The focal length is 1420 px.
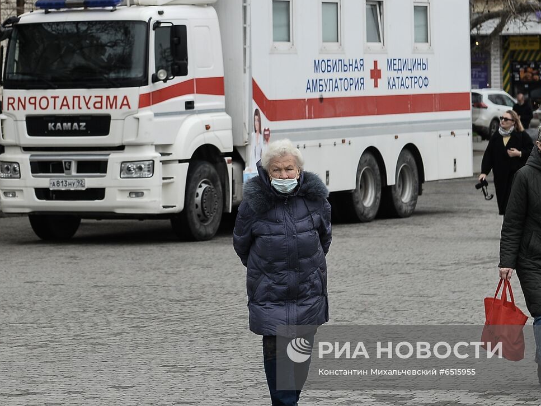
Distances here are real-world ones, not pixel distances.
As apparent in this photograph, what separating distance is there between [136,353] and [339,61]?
34.1 ft

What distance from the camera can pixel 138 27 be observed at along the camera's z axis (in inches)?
651

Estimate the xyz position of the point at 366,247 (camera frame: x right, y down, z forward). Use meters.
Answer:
(1.13, 0.52, 16.60)

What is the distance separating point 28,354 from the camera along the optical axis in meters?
9.43

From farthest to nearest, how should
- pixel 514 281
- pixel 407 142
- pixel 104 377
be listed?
pixel 407 142
pixel 514 281
pixel 104 377

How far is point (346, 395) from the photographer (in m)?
7.84

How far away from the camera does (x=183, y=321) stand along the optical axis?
10835 millimetres

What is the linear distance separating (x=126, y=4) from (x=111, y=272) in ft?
13.1

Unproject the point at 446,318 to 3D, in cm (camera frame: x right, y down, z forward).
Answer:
(133, 88, 1074)

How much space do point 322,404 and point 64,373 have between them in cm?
187

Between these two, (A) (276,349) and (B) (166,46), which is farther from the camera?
(B) (166,46)

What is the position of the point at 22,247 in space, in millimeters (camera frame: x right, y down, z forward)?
(-2993, 534, 17129)

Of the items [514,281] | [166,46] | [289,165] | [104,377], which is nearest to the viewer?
[289,165]

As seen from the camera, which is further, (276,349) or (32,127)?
(32,127)

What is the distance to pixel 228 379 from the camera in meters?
8.36

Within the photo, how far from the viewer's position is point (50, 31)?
1703 cm

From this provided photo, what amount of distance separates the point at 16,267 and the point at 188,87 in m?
3.34

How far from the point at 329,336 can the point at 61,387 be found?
2.45 m

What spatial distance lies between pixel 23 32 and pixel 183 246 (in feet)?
10.6

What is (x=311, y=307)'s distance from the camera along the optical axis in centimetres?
681

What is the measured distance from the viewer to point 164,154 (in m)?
16.7

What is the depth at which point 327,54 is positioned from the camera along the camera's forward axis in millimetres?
18990
